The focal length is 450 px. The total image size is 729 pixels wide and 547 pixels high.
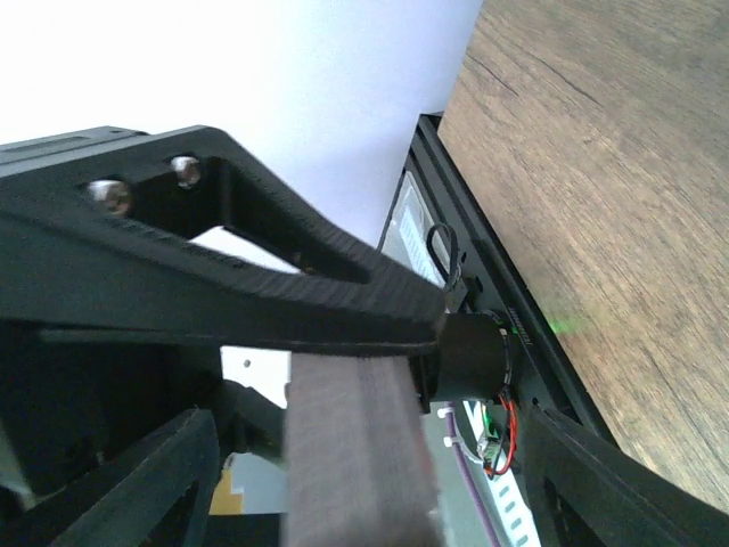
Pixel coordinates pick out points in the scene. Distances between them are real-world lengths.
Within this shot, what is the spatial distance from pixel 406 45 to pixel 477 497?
16.92 inches

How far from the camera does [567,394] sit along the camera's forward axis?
26.7cm

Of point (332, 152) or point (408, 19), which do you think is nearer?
point (408, 19)

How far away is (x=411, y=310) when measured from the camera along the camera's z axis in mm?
77

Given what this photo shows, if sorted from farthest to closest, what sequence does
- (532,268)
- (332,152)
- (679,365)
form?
1. (332,152)
2. (532,268)
3. (679,365)

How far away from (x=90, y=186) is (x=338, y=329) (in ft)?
0.162

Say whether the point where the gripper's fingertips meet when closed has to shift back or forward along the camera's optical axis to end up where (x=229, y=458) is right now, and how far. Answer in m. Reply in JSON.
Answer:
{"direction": "forward", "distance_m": 0.045}

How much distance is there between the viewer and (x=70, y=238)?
65 millimetres

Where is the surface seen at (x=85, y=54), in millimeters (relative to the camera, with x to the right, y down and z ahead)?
(-258, -204, 410)

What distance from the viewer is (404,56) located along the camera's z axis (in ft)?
1.525

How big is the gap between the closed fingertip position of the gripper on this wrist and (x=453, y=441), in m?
0.319

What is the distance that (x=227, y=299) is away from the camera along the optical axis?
70 millimetres

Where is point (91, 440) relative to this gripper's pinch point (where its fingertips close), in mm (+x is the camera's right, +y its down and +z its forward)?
(-65, 5, 8)

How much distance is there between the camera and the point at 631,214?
229 mm

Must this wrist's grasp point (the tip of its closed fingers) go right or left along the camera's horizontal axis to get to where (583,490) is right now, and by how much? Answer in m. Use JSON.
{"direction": "right", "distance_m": 0.033}

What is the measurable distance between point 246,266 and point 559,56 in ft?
0.962

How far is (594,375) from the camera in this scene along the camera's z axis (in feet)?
0.820

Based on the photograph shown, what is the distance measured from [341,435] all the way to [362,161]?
515 mm

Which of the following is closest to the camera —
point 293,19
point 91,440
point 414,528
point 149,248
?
point 414,528

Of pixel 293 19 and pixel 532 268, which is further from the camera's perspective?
pixel 293 19

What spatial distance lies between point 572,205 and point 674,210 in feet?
0.226

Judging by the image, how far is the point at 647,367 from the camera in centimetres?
21.7

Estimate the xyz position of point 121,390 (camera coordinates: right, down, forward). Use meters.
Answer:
(-0.060, 0.029, 0.110)

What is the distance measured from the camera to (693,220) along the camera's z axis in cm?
19.7

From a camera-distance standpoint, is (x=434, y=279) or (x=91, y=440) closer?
(x=91, y=440)

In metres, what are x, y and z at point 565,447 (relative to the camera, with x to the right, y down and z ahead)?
(0.034, 0.029, 0.074)

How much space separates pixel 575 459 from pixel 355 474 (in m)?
0.039
